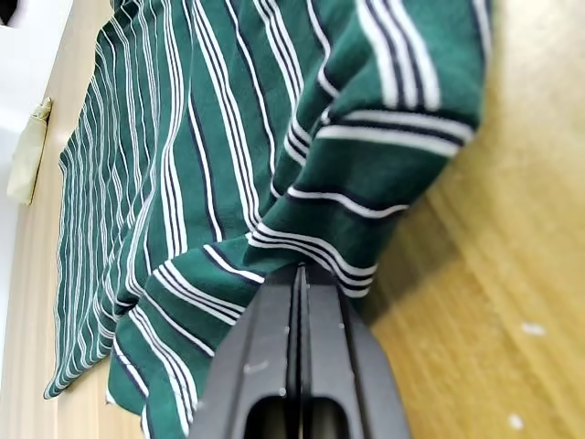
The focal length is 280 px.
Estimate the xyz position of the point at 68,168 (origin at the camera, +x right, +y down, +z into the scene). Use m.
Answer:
(-0.321, -0.096, 0.389)

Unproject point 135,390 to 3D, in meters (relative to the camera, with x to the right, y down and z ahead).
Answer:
(-0.084, 0.079, 0.144)

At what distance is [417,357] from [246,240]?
0.07m

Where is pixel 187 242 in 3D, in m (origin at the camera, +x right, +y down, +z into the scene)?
(-0.056, 0.003, 0.142)

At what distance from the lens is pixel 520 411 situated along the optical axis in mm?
67

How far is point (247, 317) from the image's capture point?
67 mm

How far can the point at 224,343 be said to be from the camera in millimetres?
62

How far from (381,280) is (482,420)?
43 millimetres

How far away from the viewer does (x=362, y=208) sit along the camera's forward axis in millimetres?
72

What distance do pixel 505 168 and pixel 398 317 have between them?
52 mm

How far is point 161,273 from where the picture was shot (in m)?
0.12

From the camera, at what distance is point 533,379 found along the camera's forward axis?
0.218 feet

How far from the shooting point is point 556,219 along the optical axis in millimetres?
67

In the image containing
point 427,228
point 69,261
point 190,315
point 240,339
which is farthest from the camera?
point 69,261

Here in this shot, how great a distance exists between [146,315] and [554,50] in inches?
6.89

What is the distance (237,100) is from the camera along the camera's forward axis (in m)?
0.13

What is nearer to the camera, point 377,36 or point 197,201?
point 377,36

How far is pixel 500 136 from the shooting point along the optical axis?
7.5 centimetres

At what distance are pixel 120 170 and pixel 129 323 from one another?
16.9cm

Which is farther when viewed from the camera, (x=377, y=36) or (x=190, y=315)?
(x=190, y=315)

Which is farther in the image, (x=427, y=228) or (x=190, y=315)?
(x=190, y=315)

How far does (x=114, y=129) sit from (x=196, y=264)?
9.87 inches

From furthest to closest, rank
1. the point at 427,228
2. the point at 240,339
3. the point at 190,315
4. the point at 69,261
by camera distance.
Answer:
the point at 69,261 > the point at 190,315 > the point at 427,228 > the point at 240,339
